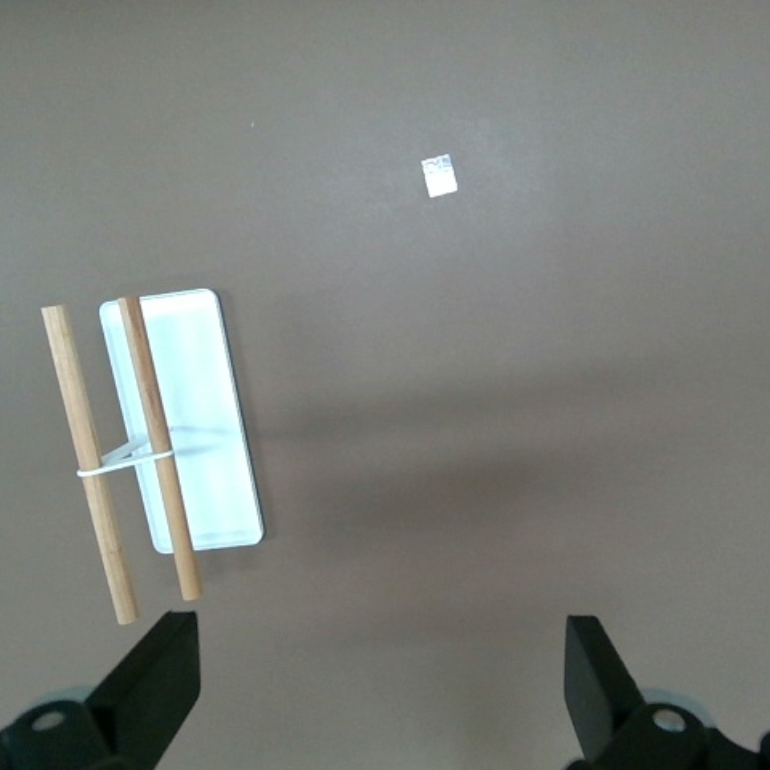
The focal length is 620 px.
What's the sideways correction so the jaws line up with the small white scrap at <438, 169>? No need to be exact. right 2 centimeters
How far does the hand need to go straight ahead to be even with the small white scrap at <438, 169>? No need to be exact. 38 centimeters
